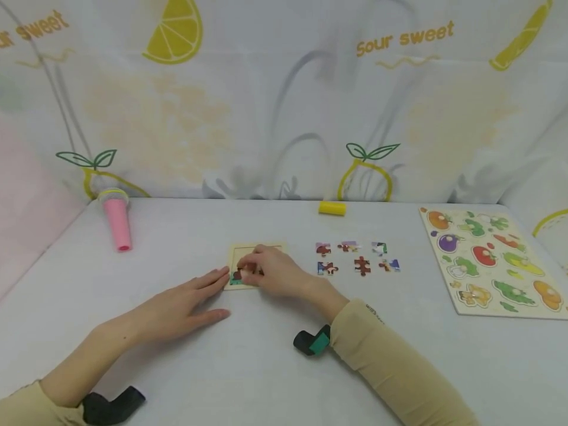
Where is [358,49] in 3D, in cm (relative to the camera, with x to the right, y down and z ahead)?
(12.0, -29.6, 44.1)

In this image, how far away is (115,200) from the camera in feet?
1.972

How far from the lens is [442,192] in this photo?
2.068 ft

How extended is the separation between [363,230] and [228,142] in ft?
1.107

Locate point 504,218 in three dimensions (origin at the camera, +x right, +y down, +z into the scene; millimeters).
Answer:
(502, 14, 569)

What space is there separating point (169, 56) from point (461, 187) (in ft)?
2.140

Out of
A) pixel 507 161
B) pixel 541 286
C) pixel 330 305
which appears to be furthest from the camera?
pixel 507 161

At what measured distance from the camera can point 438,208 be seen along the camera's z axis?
2.020ft

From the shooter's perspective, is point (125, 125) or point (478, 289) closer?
point (478, 289)

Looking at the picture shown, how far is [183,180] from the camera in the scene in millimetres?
630

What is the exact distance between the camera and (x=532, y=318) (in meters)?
0.402

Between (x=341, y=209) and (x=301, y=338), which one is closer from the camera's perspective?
(x=301, y=338)

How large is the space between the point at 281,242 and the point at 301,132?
247 millimetres

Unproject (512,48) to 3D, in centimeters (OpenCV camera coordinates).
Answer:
(37.4, -30.2, 40.8)

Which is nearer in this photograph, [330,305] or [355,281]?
[330,305]

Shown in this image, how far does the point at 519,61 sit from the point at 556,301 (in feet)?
1.520

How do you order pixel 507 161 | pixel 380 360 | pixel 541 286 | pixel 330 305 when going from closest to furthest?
pixel 380 360, pixel 330 305, pixel 541 286, pixel 507 161

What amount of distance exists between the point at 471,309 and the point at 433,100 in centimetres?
41.5

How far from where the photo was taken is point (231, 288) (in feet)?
1.584

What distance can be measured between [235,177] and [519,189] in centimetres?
65.0

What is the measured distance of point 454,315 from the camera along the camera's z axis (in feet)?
1.373

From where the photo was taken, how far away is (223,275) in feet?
1.611

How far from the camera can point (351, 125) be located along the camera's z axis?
1.770ft
